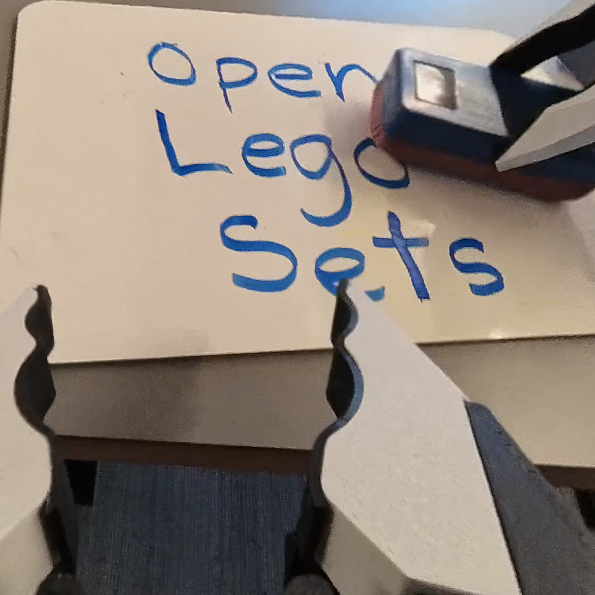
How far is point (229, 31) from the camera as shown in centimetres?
29.3

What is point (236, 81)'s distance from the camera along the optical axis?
268mm

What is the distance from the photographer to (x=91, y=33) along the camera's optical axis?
0.26 m

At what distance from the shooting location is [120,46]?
0.844 ft

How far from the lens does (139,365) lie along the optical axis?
16.5 cm

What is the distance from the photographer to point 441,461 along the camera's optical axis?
0.08 meters

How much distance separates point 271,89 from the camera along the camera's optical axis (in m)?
0.27

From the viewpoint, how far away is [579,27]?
0.27 meters

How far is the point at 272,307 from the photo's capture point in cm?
19.5

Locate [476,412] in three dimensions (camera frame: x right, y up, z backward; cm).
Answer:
(3.0, -2.1, -9.4)
